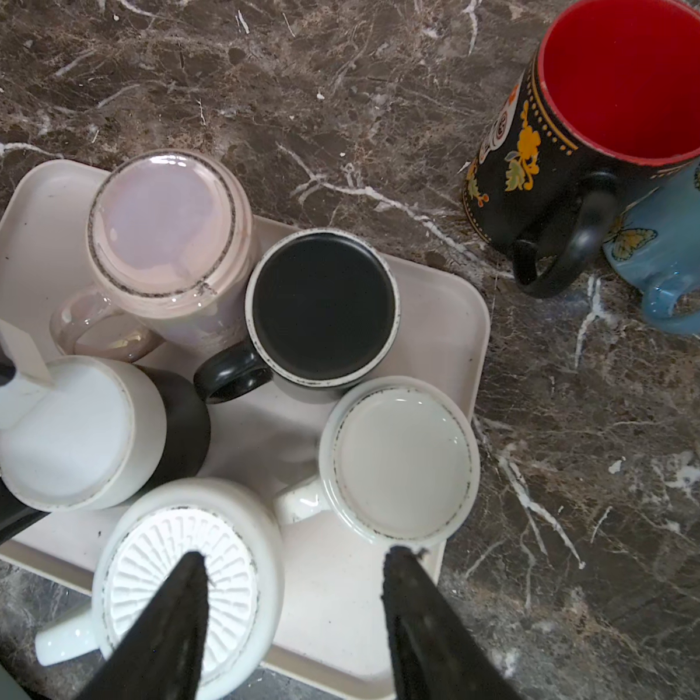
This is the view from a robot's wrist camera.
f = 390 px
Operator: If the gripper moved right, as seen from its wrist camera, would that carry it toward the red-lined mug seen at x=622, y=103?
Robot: Yes.
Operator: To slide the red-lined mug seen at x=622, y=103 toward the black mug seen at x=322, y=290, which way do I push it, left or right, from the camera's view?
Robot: Left.
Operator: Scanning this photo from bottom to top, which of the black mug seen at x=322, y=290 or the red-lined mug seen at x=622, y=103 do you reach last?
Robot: The red-lined mug.
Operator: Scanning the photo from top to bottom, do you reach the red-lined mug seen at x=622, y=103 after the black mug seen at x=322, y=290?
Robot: No.
